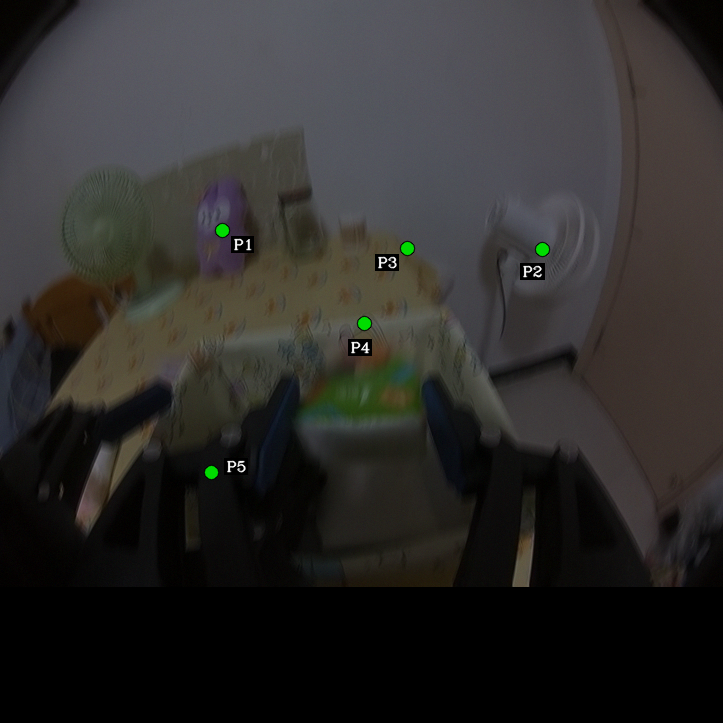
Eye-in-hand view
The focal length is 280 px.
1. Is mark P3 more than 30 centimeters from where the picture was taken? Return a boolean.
True
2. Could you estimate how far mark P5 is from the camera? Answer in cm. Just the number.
5.9
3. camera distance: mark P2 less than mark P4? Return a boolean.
False
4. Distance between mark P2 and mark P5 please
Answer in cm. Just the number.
67.9
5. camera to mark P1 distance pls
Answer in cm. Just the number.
53.4
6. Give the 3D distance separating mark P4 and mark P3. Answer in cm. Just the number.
54.9
